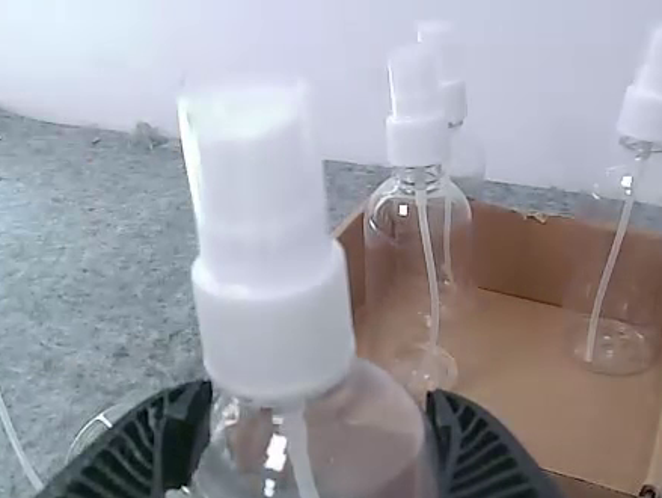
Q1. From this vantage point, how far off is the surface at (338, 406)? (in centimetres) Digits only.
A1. 11.0

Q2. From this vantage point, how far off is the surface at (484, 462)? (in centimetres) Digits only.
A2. 10.3

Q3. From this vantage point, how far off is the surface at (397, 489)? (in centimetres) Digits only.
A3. 11.1

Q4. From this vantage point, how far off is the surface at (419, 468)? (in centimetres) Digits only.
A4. 11.3

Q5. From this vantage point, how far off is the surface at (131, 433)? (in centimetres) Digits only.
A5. 10.6

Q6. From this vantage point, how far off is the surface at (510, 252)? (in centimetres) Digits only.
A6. 35.4

